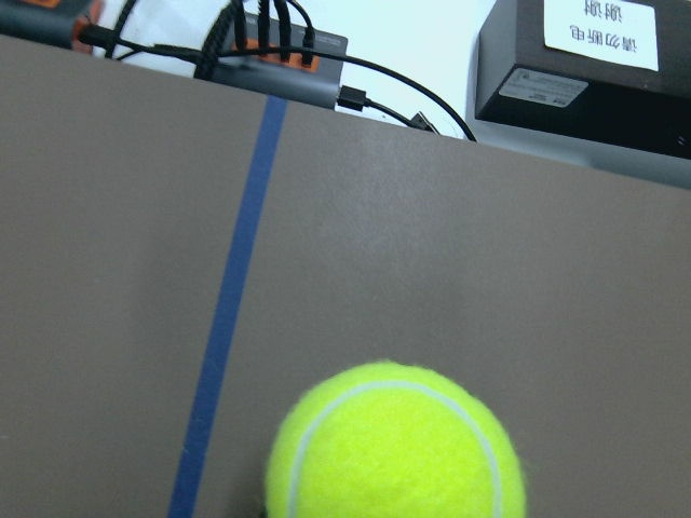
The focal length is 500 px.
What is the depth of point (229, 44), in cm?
31.5
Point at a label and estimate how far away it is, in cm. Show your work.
Pixel: (612, 31)
Edges: (544, 18), (656, 39)
Size in pixels = √((656 - 544)² + (39 - 18)²) = 114 px
Actual size ≈ 8.1 cm
Depth = focal length × actual size / size in pixels = 500 × 8.1 / 114 = 35.5 cm
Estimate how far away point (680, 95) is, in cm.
32.9
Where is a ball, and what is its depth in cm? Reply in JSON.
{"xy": [365, 418], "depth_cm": 14.5}
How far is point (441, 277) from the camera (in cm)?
23.9
